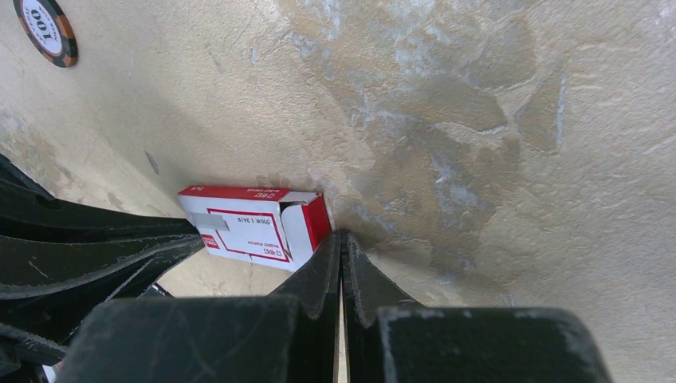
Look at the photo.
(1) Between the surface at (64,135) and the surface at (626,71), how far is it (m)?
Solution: approx 0.295 meters
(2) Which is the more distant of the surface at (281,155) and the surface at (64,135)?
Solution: Looks like the surface at (64,135).
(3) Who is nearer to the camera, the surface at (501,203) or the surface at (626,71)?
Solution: the surface at (626,71)
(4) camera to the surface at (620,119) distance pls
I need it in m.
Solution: Roughly 0.084 meters from the viewpoint.
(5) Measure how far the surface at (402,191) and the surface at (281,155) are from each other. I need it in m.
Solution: Around 0.053 meters, point to point.
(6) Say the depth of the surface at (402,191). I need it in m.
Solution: 0.125 meters or so.
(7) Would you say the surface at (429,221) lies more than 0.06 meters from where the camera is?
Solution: yes
